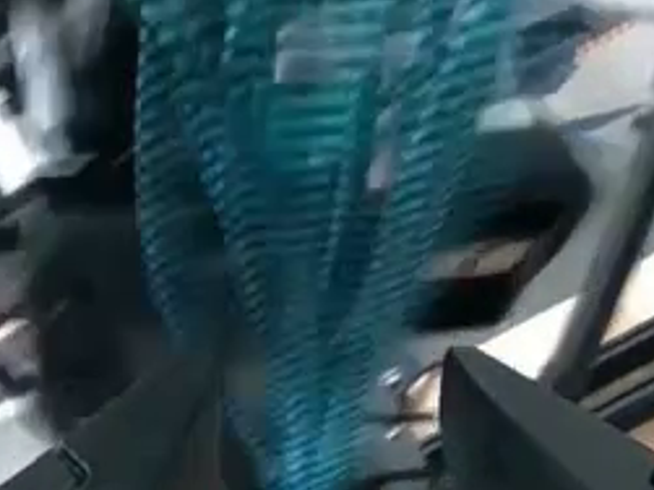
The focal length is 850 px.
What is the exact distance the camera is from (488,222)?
198 mm

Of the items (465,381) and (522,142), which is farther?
(522,142)

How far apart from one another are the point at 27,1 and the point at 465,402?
162 millimetres

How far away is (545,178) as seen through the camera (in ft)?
0.629

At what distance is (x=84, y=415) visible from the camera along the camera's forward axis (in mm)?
158

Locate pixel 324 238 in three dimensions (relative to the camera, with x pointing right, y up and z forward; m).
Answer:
(-0.001, 0.001, 0.115)

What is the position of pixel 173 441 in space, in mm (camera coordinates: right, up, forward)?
(-14, -18, 75)

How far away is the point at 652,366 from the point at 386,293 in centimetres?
54.4

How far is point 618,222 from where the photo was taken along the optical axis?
1.779ft

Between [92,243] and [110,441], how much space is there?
0.253 ft

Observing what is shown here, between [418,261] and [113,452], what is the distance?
0.182ft

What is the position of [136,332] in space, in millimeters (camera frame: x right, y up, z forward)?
(-35, -16, 152)

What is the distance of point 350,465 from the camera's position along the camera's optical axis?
0.125m

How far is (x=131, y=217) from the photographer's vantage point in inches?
5.93

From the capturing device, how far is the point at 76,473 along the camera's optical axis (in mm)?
69

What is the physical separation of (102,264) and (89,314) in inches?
0.40

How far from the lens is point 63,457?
0.071m

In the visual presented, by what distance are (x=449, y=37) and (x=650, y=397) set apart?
0.525m

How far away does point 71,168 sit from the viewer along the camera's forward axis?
16.8cm

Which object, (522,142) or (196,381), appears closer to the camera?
(196,381)
